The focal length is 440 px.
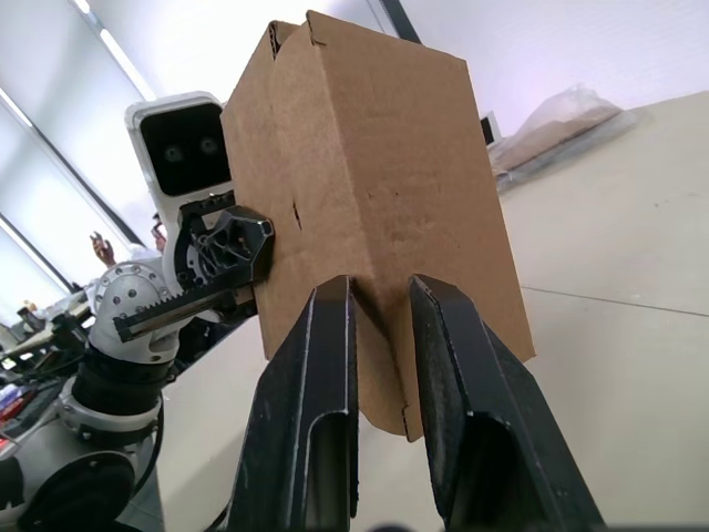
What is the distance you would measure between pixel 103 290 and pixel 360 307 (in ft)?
0.72

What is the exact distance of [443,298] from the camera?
0.260 ft

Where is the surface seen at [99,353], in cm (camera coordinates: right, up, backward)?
(-16.1, -5.7, -27.0)

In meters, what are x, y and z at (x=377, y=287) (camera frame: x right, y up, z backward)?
(0.005, -0.006, -0.099)

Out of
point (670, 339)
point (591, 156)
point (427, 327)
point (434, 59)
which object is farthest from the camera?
point (591, 156)

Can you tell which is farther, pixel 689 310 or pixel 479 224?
pixel 689 310

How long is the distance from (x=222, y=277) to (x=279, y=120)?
73 millimetres

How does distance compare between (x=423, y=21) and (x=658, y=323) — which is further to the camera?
(x=423, y=21)

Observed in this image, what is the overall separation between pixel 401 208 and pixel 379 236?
1.2 cm

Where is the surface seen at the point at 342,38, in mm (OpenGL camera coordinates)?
(-3, 54, -105)

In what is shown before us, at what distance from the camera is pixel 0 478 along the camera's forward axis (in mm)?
249

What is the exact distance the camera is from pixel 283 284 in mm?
141

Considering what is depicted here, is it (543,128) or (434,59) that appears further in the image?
(543,128)

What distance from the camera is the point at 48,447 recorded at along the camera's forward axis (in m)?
0.26

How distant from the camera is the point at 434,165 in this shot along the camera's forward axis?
0.400ft

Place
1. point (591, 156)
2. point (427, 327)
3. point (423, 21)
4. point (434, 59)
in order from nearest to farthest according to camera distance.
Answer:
point (427, 327), point (434, 59), point (591, 156), point (423, 21)

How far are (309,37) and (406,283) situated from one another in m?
0.06

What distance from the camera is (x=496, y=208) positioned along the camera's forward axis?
0.14 m

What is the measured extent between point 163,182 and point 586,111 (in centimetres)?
58.2

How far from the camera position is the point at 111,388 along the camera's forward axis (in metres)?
0.27

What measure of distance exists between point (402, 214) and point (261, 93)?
0.184 ft

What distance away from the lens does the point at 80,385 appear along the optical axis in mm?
271

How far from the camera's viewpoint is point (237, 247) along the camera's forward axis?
0.545 feet
